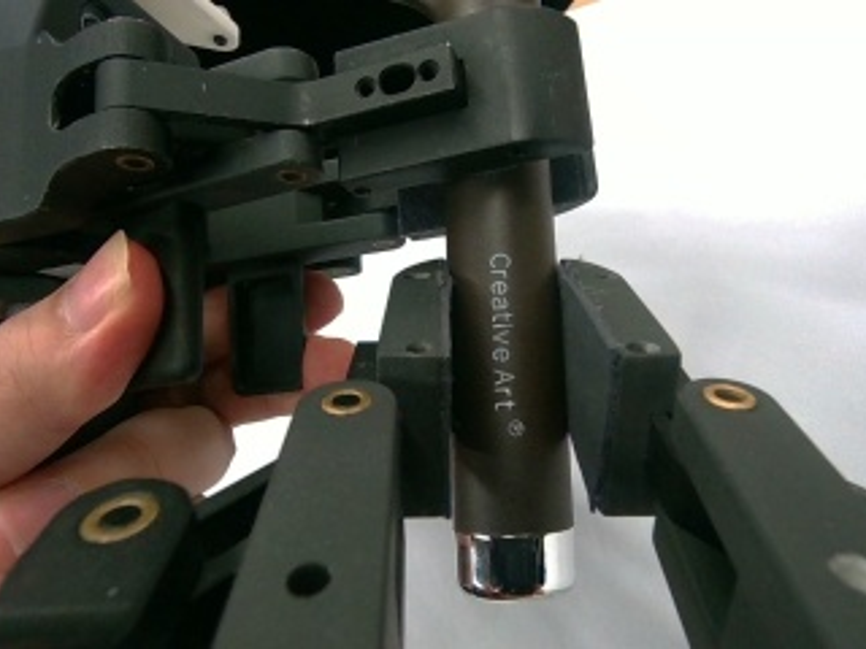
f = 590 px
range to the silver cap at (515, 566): 8.5 cm
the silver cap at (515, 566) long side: 1.7 cm
